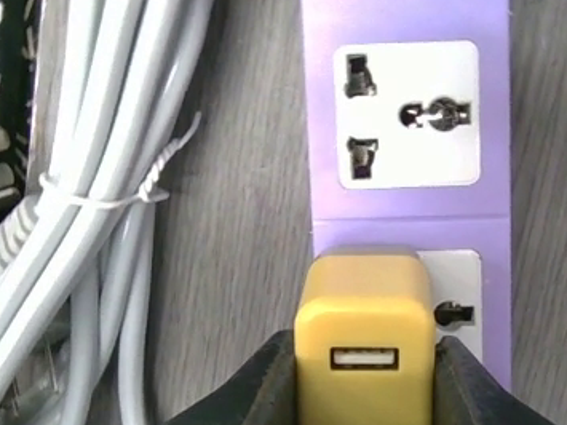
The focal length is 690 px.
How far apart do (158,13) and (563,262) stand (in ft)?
0.424

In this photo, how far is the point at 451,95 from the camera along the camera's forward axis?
162 mm

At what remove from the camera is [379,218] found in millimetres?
167

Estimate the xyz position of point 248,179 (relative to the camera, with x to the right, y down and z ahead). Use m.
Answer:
(-0.009, -0.009, 0.207)

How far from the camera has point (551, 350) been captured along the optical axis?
20.1 cm

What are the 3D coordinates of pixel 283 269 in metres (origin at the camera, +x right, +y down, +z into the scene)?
(0.001, 0.017, 0.209)

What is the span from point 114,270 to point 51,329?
1.06 inches

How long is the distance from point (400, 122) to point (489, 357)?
0.202 ft

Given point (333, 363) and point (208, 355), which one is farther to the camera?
point (208, 355)

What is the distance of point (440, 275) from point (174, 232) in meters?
0.085

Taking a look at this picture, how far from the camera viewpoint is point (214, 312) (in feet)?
0.704

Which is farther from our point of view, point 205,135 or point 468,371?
point 205,135

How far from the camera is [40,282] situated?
0.174m

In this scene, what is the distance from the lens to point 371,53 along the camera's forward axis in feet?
0.539

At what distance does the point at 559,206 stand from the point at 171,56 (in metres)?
0.114

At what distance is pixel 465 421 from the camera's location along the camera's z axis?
91mm

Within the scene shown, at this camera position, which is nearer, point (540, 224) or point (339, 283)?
point (339, 283)

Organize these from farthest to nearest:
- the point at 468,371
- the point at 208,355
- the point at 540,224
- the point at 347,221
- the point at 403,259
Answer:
1. the point at 208,355
2. the point at 540,224
3. the point at 347,221
4. the point at 403,259
5. the point at 468,371

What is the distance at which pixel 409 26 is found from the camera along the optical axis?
163mm

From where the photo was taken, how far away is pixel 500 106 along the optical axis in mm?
160

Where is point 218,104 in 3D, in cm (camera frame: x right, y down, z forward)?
(-1.8, -3.1, 20.5)

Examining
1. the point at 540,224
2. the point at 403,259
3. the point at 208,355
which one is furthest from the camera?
the point at 208,355

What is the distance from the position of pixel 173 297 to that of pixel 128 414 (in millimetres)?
37
